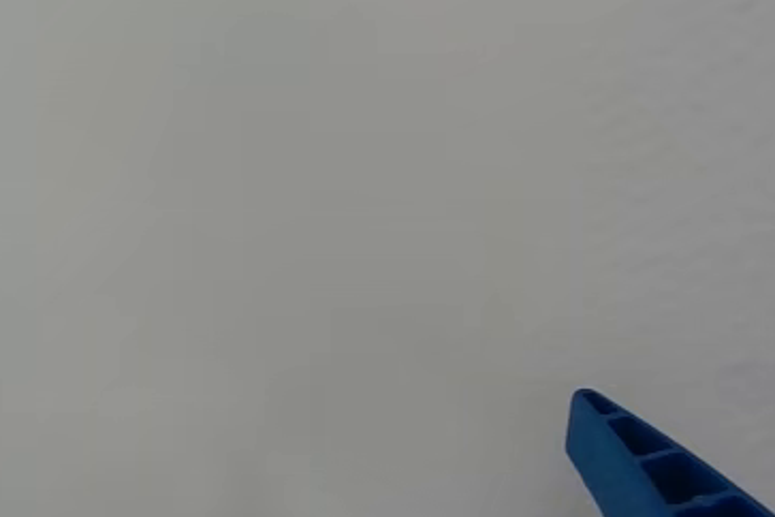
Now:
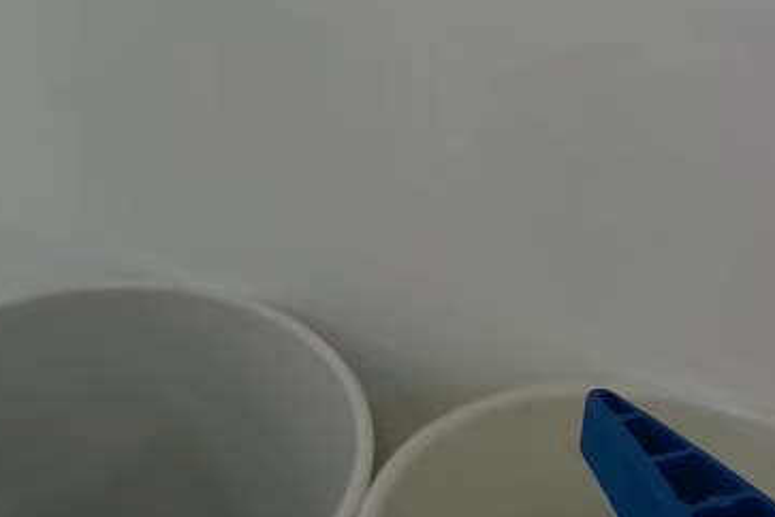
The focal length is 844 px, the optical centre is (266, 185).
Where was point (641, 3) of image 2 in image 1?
out of view
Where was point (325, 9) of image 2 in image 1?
[728, 254]
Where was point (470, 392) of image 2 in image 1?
out of view
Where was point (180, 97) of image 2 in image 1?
[421, 365]
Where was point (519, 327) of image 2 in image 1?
out of view
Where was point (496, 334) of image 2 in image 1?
out of view
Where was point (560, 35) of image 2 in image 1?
out of view
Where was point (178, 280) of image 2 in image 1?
out of view
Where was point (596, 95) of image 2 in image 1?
out of view
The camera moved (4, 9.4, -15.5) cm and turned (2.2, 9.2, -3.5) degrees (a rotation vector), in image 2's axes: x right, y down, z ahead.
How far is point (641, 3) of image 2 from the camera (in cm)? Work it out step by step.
Same point in image 1: out of view, so can't triangulate
Estimated depth ≈ 28.4 cm
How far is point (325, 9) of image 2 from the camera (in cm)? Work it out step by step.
Same point in image 1: (728, 254)
Lens distortion: small
With the camera's turn undone = (728, 254) rotated by (-2.2, -9.2, 3.5) degrees = (561, 303)
Shift in y = 303 - 9 = 294 px
Pixels from centre = 303 - 185 = 118 px
Depth = (focal length * move down - pixels from centre * move ahead) / shift = (844 * 9.4 - 118 * (-15.5)) / 294 = (7933.6 - (-1829)) / 294 = 9762.6 / 294 = 33.2 cm
